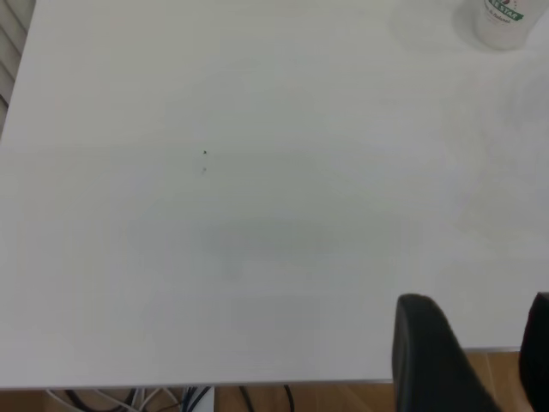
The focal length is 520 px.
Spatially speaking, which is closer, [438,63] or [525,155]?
[525,155]

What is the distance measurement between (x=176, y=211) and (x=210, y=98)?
143 millimetres

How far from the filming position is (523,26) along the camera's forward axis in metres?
0.58

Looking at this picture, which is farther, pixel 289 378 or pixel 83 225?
pixel 83 225

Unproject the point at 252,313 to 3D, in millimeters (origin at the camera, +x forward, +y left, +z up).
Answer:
(484, 26, -94)

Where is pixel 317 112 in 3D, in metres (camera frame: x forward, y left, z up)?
(0.580, -0.041, 0.111)

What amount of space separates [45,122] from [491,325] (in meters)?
0.50

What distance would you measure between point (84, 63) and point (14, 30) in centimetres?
10.9

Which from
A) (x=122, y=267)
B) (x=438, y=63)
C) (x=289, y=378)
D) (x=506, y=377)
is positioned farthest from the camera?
(x=506, y=377)

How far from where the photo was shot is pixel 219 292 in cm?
49.2

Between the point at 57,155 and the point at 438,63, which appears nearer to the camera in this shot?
the point at 57,155

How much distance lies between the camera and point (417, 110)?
0.58 m

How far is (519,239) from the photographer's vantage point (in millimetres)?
513

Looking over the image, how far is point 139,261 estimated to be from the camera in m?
0.51

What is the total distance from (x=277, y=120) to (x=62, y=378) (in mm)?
328

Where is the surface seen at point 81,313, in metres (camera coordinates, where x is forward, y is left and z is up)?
(0.485, 0.182, -0.093)

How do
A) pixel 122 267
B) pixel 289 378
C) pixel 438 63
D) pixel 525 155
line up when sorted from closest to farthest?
pixel 289 378, pixel 122 267, pixel 525 155, pixel 438 63

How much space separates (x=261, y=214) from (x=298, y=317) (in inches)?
4.36

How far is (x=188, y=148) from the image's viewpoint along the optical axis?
0.56 meters

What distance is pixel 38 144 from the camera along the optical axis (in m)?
0.56

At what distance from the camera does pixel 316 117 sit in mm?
577

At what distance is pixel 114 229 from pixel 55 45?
25.6 cm

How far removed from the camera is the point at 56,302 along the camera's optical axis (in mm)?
490
